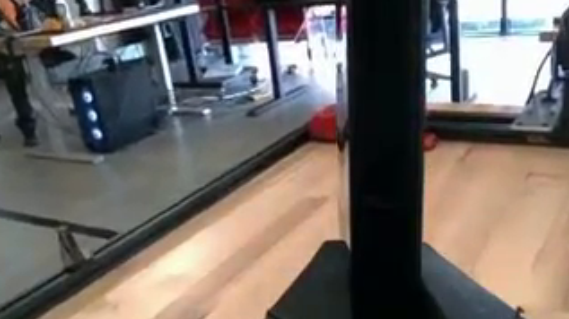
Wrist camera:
**Question:** Along the viewing direction, how far away is the surface at (35, 206)?
1: 166.7 centimeters
2: 304.9 centimeters
**Answer:** 2

**Question:** What is the Euclidean distance between the surface at (209, 86) and the surface at (541, 163)?
1: 728.6 centimeters
2: 379.2 centimeters
**Answer:** 2

**Question:** What's the range from the camera to the surface at (541, 163)?
1: 136.9 centimeters
2: 66.8 centimeters
3: 280.6 centimeters
4: 32.6 centimeters
**Answer:** 2

**Question:** How far away does the surface at (499, 314) sit from the point where this was shot?
1: 11.5 centimeters
2: 18.2 centimeters
3: 7.2 centimeters
4: 29.0 centimeters
**Answer:** 3

**Question:** In this image, which is closer: the surface at (209, 86) or the surface at (422, 273)?
1: the surface at (209, 86)
2: the surface at (422, 273)
**Answer:** 2

**Question:** What's the length of the vector from the surface at (250, 284) to the surface at (35, 206)?
1: 156.9 centimeters
2: 283.1 centimeters
3: 87.0 centimeters
**Answer:** 2

**Question:** Find the distance between the surface at (54, 6) and the camera.
1: 220.5 centimeters
2: 366.1 centimeters
**Answer:** 2

